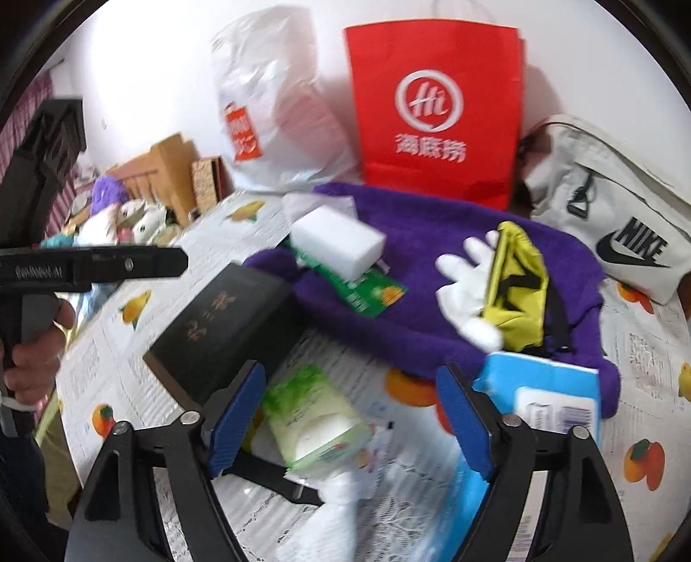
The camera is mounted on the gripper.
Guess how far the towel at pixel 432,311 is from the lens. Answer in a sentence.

Looking through the camera, the towel at pixel 432,311 is about 9.1 inches away.

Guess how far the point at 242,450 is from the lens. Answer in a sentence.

Looking through the camera, the point at 242,450 is about 6.6 inches away.

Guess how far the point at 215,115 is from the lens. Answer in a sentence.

Looking through the camera, the point at 215,115 is about 22.5 inches away.

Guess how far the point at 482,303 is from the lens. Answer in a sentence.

Looking through the camera, the point at 482,303 is about 8.0 inches away.

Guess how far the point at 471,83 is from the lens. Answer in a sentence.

Looking through the camera, the point at 471,83 is about 8.4 inches away.

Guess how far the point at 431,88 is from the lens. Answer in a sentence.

Looking through the camera, the point at 431,88 is about 9.6 inches away.

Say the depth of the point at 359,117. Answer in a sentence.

The distance from the camera to the point at 359,117 is 12.9 inches.

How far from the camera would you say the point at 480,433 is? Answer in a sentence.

The depth at the point at 480,433 is 2.7 inches.

